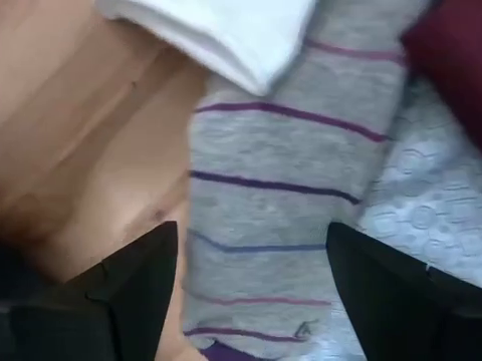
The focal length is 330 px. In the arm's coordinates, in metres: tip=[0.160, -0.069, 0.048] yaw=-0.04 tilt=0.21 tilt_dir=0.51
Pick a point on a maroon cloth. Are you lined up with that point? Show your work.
Maroon cloth: pixel (472, 43)
Where the gripper would land: (251, 240)
Error right in the picture ≈ 0.048 m
Error up in the picture ≈ 0.059 m
Picture right, in the arm's axes = (cos(yaw), sin(yaw)) = (cos(-0.04), sin(-0.04)) = (0.999, -0.040)
Picture up, in the arm's axes = (-sin(yaw), cos(yaw)) = (0.040, 0.999)
Move = error right * picture right + error up * picture up = 0.048 * (0.999, -0.040) + 0.059 * (0.040, 0.999) = (0.050, 0.057) m
Goal = tip + move = (0.160, -0.069) + (0.050, 0.057) = (0.210, -0.012) m
Length of the move = sqrt(0.050^2 + 0.057^2) = 0.076 m
Lined up (within 0.02 m)? 0.076 >= 0.02, so no
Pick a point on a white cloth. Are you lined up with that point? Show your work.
White cloth: pixel (240, 35)
Where the gripper would land: (251, 240)
Error right in the picture ≈ -0.005 m
Error up in the picture ≈ 0.064 m
Picture right, in the arm's axes = (cos(yaw), sin(yaw)) = (cos(-0.04), sin(-0.04)) = (0.999, -0.040)
Picture up, in the arm's axes = (-sin(yaw), cos(yaw)) = (0.040, 0.999)
Move = error right * picture right + error up * picture up = -0.005 * (0.999, -0.040) + 0.064 * (0.040, 0.999) = (-0.002, 0.064) m
Goal = tip + move = (0.160, -0.069) + (-0.002, 0.064) = (0.158, -0.005) m
Length of the move = sqrt((-0.002)^2 + 0.064^2) = 0.064 m
Lined up (within 0.02 m)? 0.064 >= 0.02, so no
